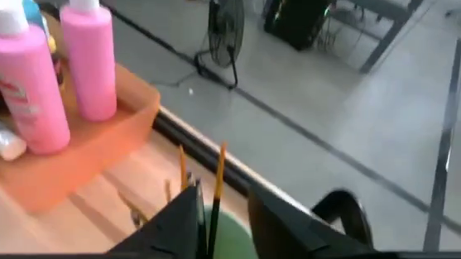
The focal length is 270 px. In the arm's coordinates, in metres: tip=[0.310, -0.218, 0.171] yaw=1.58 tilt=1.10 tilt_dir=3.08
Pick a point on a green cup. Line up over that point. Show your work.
Green cup: at (233, 256)
Where the gripper would land: below the image
Offset right in the image ≈ 0.025 m
Offset up in the image ≈ 0.010 m
Image right, in the arm's axes = (cos(yaw), sin(yaw)) = (cos(1.58), sin(1.58)) = (-0.009, 1.000)
Image up, in the arm's axes = (-sin(yaw), cos(yaw)) = (-1.000, -0.009)
Move = offset right × image right + offset up × image up = 0.025 × (-0.009, 1.000) + 0.010 × (-1.000, -0.009) = (-0.010, 0.025) m
Target = tip + move = (0.310, -0.218) + (-0.010, 0.025) = (0.300, -0.193) m
Distance to move = √((-0.010)² + 0.025²) = 0.027 m
Lined up before the move (within 0.02 m)? 0.027 ≥ 0.02, so no
